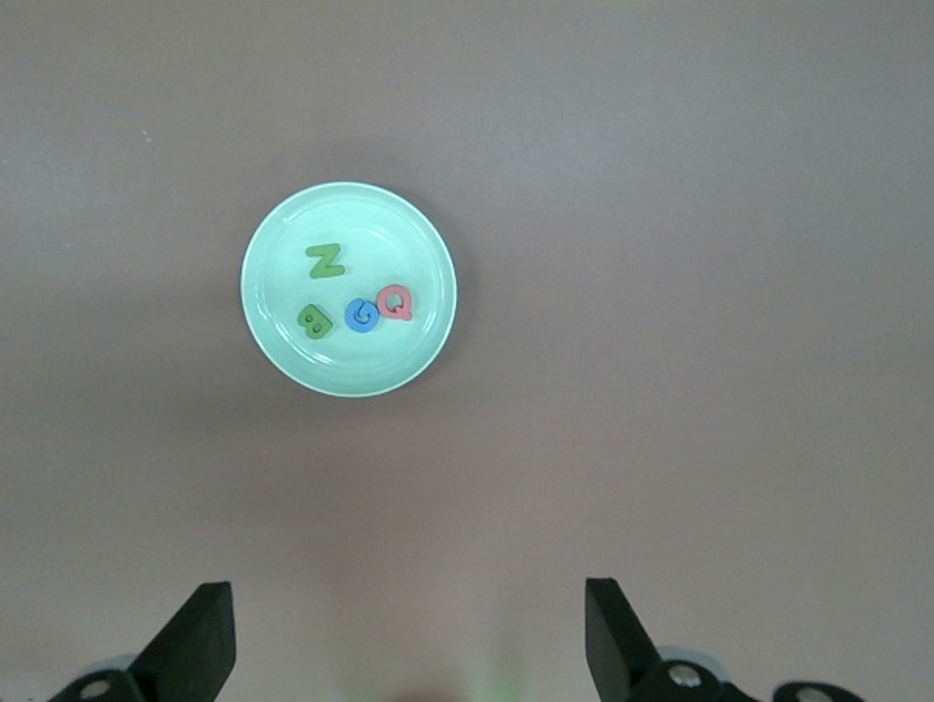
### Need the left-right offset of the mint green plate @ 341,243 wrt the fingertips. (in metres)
Left: 0.086 m.

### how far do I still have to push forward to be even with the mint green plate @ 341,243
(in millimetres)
~412 mm.

